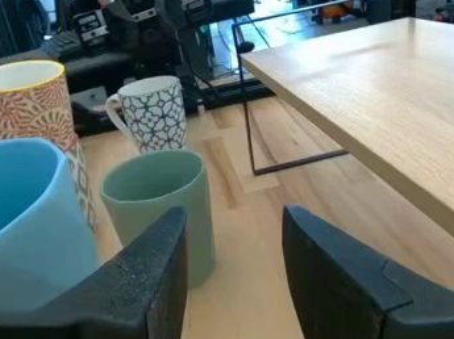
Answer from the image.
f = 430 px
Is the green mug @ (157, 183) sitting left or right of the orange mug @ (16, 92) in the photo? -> right
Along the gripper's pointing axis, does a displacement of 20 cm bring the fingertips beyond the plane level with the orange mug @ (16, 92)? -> No.
